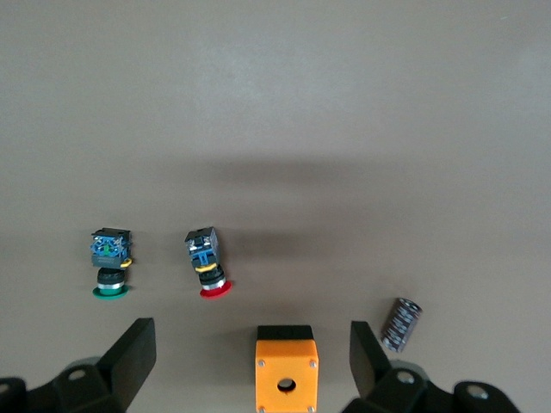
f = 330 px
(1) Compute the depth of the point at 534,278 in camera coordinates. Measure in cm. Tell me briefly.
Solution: The distance from the camera to the point at 534,278 is 42.6 centimetres.
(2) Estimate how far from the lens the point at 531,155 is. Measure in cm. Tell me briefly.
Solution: The camera is separated from the point at 531,155 by 38.5 centimetres.
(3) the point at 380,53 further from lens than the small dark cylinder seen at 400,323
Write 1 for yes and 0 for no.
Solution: 0
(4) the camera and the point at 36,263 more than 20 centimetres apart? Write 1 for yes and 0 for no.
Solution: 1
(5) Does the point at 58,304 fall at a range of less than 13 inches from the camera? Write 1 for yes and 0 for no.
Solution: 0
